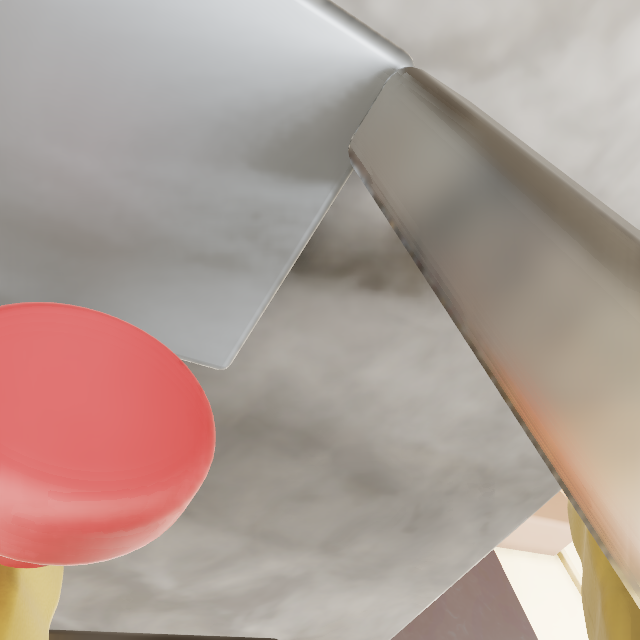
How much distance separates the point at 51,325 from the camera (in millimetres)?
92

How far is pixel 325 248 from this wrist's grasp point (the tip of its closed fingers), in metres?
0.031

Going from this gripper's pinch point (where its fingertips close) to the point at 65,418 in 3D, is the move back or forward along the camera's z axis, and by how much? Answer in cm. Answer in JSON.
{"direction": "back", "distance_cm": 9.7}

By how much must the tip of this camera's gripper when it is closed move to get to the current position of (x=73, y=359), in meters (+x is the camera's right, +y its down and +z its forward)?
(-0.034, -0.002, -0.087)

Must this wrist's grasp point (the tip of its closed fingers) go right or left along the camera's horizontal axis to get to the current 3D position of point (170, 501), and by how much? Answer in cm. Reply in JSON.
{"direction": "left", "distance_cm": 1.7}

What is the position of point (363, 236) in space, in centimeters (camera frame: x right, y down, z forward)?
(1.4, -2.6, 18.3)

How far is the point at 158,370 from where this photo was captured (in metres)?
0.098

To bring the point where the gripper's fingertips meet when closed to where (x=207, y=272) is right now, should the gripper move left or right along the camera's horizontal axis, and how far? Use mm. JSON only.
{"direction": "left", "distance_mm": 28}

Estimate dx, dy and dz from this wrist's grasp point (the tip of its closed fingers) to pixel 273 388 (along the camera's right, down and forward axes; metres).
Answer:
(-0.013, 0.018, 0.038)

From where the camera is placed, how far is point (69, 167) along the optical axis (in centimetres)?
13.8

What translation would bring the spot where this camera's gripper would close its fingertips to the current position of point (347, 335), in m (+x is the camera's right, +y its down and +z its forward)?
(0.014, -0.002, 0.030)

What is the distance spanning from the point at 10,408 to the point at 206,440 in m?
0.028

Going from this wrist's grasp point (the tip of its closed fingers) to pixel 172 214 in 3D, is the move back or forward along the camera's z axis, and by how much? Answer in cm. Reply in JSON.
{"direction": "back", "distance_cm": 2.6}

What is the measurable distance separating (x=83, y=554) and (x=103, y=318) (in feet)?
0.132

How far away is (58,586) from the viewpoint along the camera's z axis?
0.376ft

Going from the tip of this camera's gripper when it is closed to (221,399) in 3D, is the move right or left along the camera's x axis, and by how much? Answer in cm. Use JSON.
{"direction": "left", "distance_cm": 3.2}

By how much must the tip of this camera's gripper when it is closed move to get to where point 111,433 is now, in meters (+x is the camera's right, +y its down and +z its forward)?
(-0.026, 0.008, -0.095)

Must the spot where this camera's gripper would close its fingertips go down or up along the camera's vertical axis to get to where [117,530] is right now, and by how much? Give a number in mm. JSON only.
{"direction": "down", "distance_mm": 19}

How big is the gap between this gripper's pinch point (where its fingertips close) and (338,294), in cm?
2.6

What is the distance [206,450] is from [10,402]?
28 millimetres
